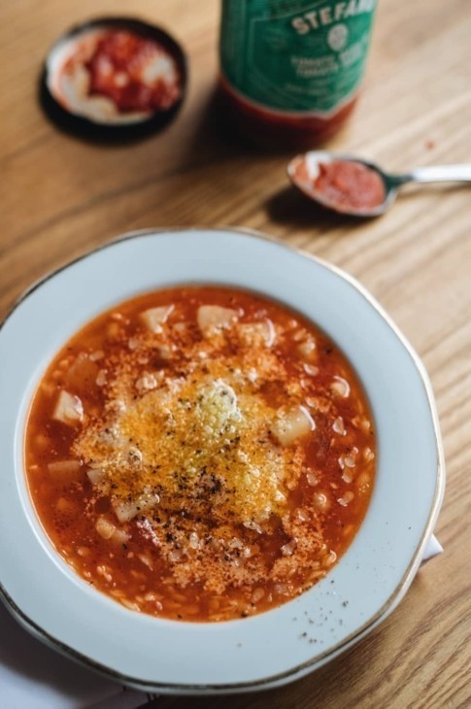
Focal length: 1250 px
1. the pasta in soup how wide
Give it in centimeters.
16.0 centimeters
2. need width of the jar lid
Give it in centimeters.
8.5 centimeters
